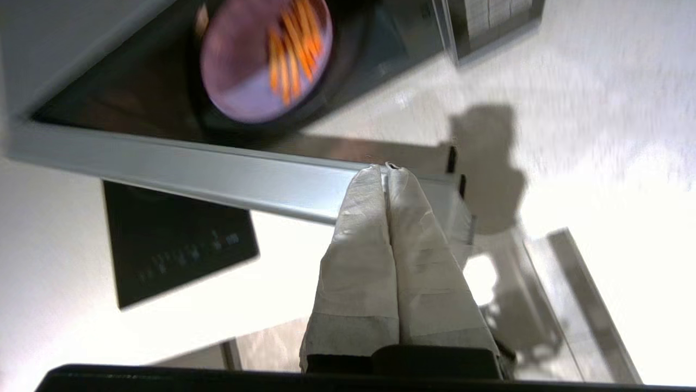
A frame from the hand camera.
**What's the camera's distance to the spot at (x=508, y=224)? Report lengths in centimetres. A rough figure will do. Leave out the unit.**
41

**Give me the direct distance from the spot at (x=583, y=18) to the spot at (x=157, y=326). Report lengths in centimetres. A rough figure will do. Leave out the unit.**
75

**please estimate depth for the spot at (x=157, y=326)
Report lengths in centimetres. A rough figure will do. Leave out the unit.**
58

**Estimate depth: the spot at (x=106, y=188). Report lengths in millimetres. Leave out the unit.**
654

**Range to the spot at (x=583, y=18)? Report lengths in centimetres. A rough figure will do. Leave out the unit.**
40

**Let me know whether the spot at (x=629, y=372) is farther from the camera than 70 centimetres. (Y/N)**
N

